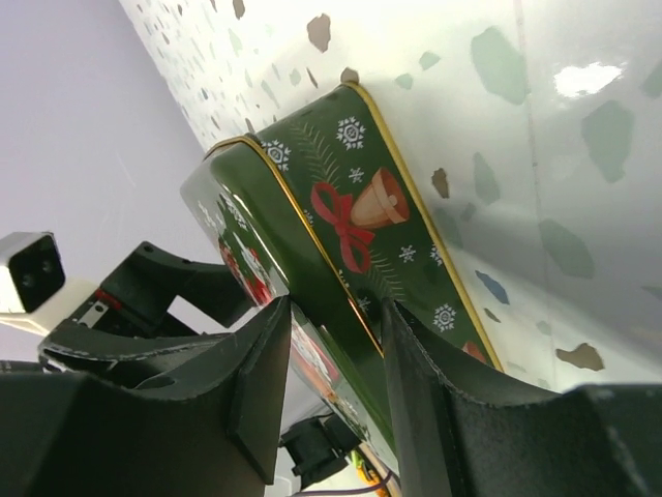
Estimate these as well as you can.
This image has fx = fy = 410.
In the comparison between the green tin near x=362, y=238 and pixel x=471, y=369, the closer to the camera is pixel x=471, y=369.
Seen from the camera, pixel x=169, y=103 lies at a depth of 61.8 cm.
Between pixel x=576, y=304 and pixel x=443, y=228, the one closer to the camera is pixel x=576, y=304.
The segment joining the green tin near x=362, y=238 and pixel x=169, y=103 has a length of 59.3 cm.
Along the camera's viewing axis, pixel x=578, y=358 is 12.7 cm out.
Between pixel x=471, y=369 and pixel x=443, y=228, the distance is 8.1 cm.
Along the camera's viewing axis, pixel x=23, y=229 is 58.5 cm out.
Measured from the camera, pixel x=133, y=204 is 64.7 cm away.
